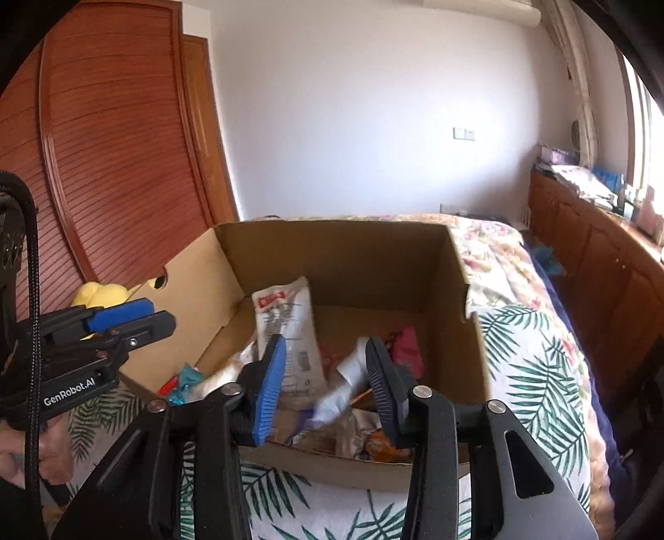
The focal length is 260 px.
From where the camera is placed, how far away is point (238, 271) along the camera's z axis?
14.18 inches

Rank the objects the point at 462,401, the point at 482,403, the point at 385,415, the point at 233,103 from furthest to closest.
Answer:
the point at 233,103
the point at 462,401
the point at 482,403
the point at 385,415

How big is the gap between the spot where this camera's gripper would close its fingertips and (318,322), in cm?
19.6

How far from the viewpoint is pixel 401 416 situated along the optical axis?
0.227ft

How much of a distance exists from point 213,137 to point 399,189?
5.095 feet

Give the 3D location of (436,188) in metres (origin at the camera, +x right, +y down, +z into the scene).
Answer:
(0.833, -0.652, 1.707)

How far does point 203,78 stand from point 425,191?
2003 mm

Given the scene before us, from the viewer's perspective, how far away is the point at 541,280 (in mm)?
683

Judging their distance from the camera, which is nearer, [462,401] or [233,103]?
[462,401]

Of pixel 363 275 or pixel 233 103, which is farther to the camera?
pixel 233 103

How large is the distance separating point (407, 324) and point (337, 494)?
20.9cm

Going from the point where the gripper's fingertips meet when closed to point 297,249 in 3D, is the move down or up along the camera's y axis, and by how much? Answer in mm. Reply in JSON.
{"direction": "up", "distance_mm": 68}

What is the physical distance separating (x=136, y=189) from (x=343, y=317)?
926 mm

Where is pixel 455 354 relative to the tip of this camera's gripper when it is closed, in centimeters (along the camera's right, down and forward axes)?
(9.2, 1.9, 3.0)

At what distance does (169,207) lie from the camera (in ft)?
3.003

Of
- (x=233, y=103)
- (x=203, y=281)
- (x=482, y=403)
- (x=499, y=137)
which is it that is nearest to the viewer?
(x=482, y=403)

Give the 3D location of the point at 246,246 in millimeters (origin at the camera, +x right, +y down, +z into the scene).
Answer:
(-105, -39, 331)

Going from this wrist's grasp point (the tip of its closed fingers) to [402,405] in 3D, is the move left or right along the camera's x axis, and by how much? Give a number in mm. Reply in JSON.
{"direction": "right", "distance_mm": 23}

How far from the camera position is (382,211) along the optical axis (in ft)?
6.349

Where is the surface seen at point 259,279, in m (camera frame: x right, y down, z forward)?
(-0.093, 0.006, 0.355)

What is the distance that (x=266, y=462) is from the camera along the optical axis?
166 mm

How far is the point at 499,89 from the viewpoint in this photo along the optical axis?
1103mm

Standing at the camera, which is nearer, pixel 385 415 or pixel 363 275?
pixel 385 415

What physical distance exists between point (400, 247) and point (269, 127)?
1926 millimetres

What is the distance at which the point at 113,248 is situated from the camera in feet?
2.191

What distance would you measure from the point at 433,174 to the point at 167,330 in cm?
192.1

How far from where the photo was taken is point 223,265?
1.112ft
